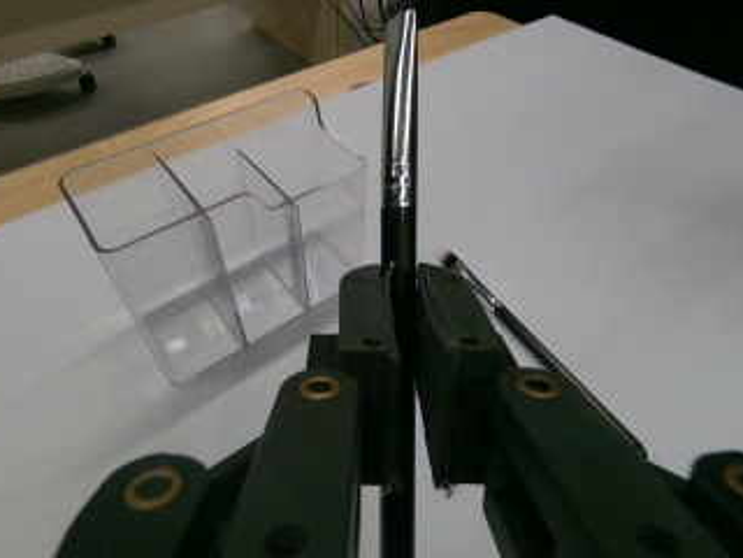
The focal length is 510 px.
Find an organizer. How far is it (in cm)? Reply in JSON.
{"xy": [214, 219], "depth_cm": 20.8}
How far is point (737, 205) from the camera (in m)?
0.35
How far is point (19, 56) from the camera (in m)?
1.18
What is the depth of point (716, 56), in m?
1.00
